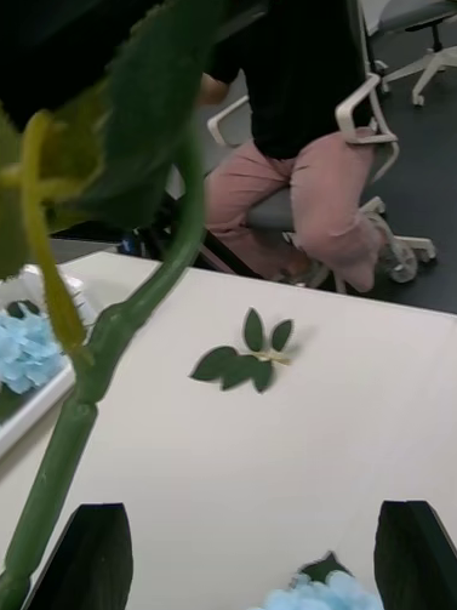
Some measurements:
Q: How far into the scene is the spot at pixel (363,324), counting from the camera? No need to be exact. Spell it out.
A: Fifty-eight centimetres
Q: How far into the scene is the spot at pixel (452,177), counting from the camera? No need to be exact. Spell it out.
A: Two hundred four centimetres
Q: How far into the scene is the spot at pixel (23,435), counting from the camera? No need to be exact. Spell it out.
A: Sixty-nine centimetres
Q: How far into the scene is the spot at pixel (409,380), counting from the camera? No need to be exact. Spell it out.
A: Fifty centimetres
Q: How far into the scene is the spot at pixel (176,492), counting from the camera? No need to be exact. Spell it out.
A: Fifty-two centimetres
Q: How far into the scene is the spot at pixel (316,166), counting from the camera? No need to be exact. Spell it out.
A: One hundred twenty-nine centimetres
